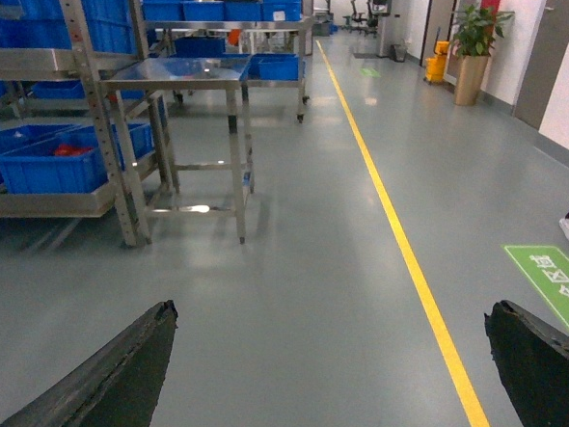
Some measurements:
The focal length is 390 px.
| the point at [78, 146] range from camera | 2037 millimetres |
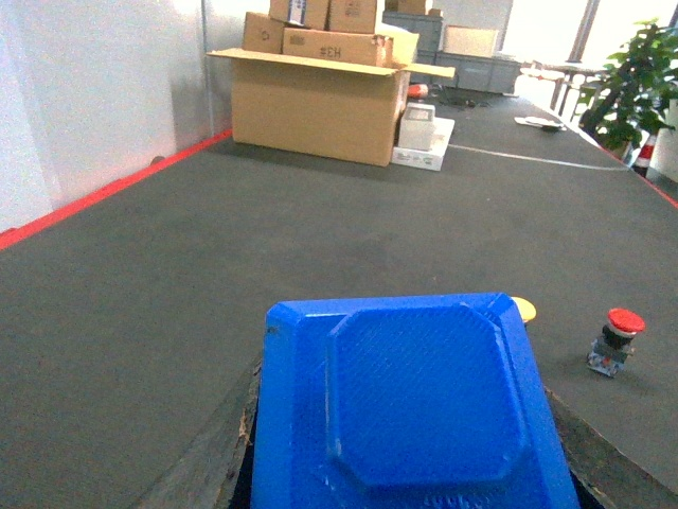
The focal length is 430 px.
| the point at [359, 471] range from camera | 61 millimetres |
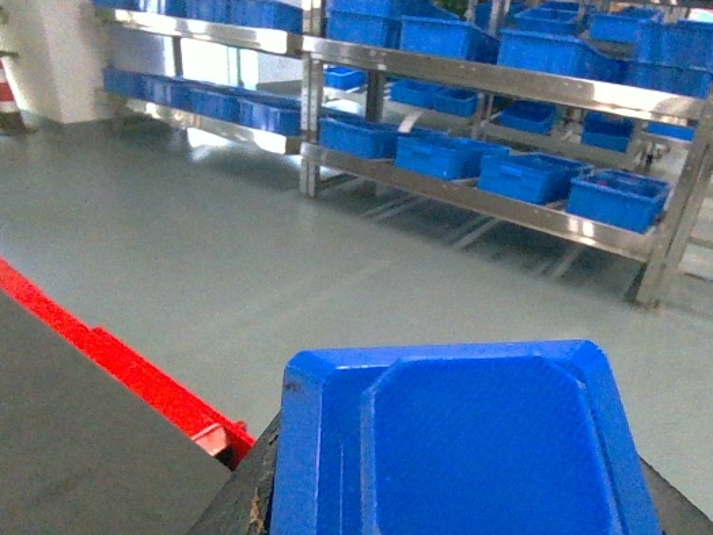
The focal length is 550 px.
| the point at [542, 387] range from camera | 69 millimetres |
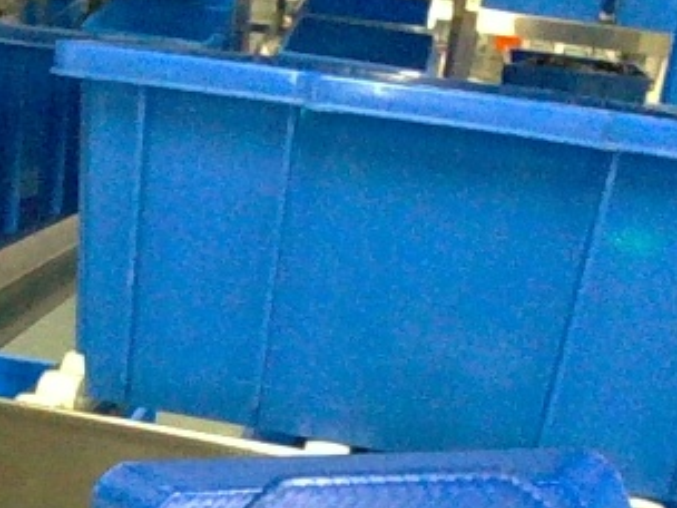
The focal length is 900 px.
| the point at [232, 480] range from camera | 69 millimetres |
